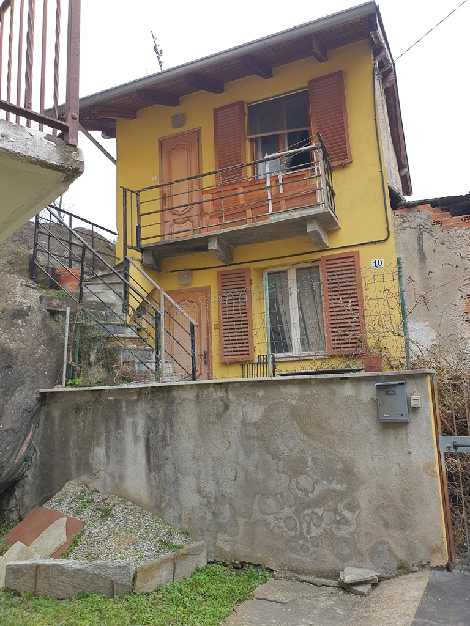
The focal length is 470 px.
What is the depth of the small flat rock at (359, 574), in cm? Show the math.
Edges: (339, 575), (379, 575)
Physical size ≈ 33.4 cm
Size in the image = 379 − 339 = 40 px
Depth = focal length × physical size / size in the image = 470 × 33.4 / 40 = 392.4 cm
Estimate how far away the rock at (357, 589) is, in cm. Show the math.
Edges: (339, 584), (373, 588)
Physical size ≈ 28.8 cm
Size in the image = √((373 − 339)² + (588 − 584)²) = 34 px
Depth = focal length × physical size / size in the image = 470 × 28.8 / 34 = 398.1 cm
